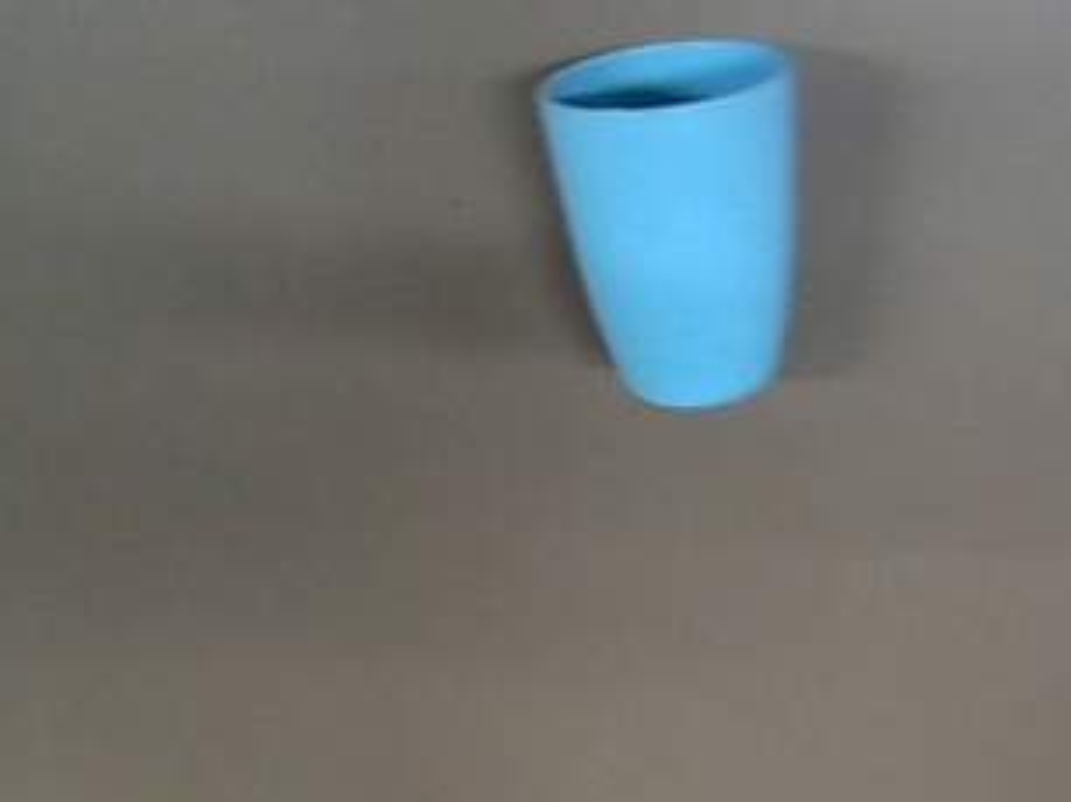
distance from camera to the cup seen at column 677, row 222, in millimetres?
413
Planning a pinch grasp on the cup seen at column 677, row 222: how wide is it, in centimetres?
7.4
